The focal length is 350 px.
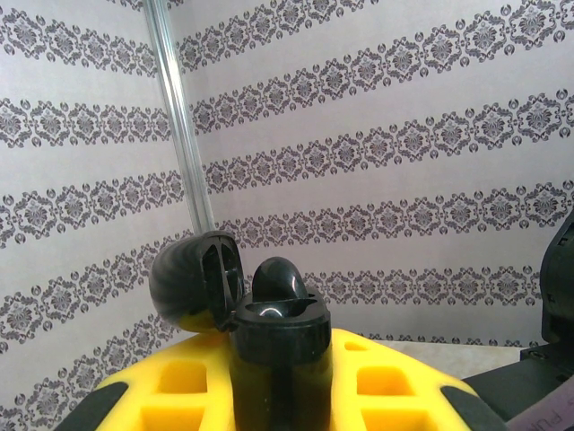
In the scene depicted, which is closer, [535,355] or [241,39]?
[535,355]

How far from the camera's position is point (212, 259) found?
0.073m

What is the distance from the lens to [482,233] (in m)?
0.588

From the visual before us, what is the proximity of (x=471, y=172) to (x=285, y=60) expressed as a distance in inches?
15.25

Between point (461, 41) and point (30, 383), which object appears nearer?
point (30, 383)

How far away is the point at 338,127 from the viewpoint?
651 mm

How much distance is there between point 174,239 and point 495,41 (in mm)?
675

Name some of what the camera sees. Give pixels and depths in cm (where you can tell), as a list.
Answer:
- black charging case [278, 346]: 6.1 cm
- purple cable [549, 415]

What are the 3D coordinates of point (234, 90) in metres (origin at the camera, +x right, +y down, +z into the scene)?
(-0.096, -0.264, 0.725)

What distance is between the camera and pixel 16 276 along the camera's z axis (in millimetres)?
486

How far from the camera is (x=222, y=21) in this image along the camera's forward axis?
702mm

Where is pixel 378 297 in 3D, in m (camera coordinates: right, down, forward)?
(0.191, 0.156, 0.693)

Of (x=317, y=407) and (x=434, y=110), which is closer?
(x=317, y=407)

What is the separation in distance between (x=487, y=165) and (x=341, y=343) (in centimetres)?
59.1

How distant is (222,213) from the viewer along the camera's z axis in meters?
0.807

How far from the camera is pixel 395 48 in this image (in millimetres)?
581

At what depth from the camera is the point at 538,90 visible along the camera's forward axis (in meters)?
0.513

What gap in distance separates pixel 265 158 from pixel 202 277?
678 millimetres
